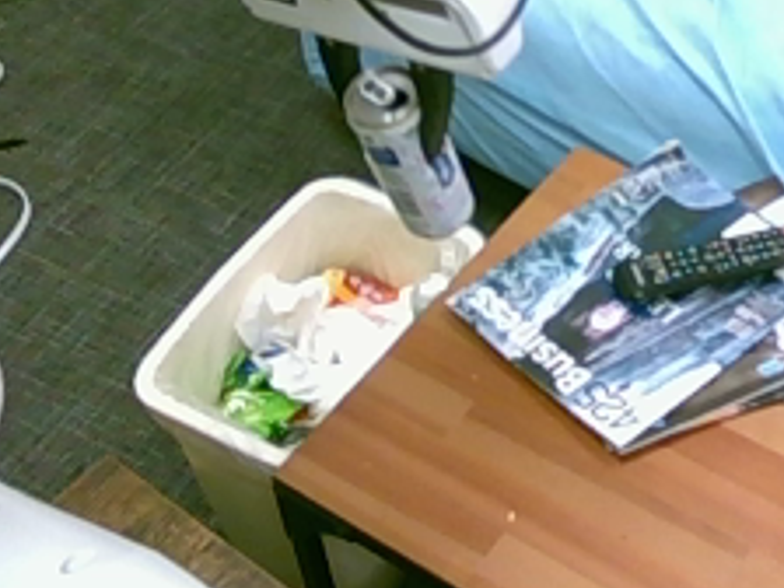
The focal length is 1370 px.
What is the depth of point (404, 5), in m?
0.841
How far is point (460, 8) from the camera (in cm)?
81.3
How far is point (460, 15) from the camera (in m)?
0.821
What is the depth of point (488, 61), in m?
0.833
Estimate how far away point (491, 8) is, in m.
0.813
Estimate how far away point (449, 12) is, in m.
0.828
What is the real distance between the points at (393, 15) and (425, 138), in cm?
10.4
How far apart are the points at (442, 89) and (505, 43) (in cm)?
8.2
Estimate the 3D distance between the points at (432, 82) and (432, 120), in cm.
3.4
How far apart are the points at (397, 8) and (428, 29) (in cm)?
2.4
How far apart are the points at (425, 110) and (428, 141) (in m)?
0.028
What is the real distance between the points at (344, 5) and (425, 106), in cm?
8.6
